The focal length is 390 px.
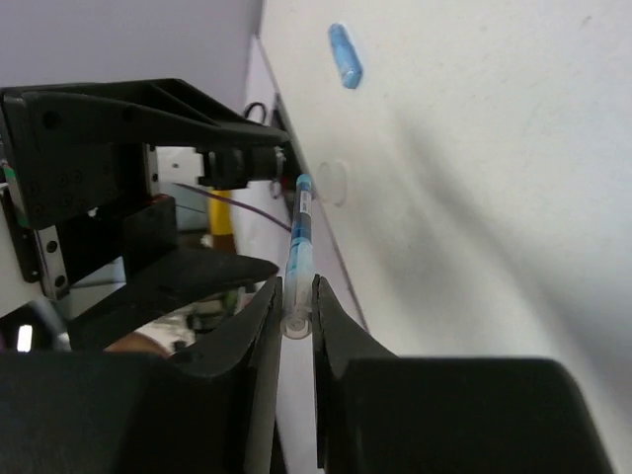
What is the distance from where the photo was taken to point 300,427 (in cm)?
75.5

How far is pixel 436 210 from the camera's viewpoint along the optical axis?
316 millimetres

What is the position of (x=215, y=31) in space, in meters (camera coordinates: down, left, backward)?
(-0.414, 0.197, -0.750)

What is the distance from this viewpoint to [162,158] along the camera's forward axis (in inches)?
20.91

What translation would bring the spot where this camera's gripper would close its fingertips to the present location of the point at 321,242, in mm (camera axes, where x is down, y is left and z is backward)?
(-17, -14, -401)

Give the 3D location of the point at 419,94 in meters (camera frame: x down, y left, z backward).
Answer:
(-0.124, -0.086, -0.321)

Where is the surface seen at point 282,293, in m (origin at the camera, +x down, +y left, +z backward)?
(0.018, 0.012, -0.135)

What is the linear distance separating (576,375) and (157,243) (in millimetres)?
266

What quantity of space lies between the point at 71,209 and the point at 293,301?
12.9 cm

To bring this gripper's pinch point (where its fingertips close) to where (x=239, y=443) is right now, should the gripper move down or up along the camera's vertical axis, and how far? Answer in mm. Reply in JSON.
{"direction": "down", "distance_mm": 18}

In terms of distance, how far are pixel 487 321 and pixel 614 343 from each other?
0.281 feet

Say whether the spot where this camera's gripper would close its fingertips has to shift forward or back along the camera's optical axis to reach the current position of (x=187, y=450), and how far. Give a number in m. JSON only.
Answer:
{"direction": "back", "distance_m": 0.104}

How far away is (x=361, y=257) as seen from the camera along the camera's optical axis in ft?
1.462

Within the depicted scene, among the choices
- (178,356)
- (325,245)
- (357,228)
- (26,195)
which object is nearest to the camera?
(178,356)

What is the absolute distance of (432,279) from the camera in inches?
13.01

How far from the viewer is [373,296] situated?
1.403ft

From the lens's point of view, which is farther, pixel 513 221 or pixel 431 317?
pixel 431 317

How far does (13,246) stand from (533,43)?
29.4cm

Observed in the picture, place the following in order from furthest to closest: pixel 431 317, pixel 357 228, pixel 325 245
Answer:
pixel 325 245 > pixel 357 228 > pixel 431 317

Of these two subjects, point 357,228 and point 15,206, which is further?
point 357,228

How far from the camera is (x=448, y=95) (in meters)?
0.290

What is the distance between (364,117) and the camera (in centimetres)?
40.7

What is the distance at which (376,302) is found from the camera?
1.391ft

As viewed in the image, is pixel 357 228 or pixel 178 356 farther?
pixel 357 228

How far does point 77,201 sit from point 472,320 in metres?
0.268

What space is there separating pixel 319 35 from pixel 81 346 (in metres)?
0.452

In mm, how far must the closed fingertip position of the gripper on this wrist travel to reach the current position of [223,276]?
106
